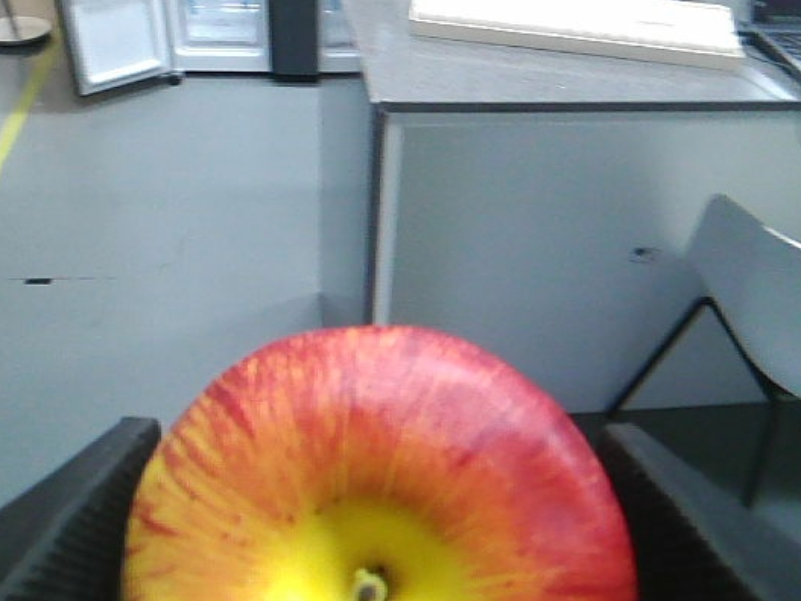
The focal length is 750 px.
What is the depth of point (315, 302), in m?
1.989
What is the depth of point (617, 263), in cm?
137.9
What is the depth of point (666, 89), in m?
0.917
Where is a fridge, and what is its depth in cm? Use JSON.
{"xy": [146, 11], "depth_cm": 271.6}
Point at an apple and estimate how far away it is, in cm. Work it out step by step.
Position in the image: (373, 502)
Edges: (134, 501), (616, 501)
Apparent span = 616 − 134 = 482 px
Actual span ≈ 6.1 cm
Depth = focal length × actual span ÷ apparent span = 750 × 6.1 ÷ 482 = 9.5 cm
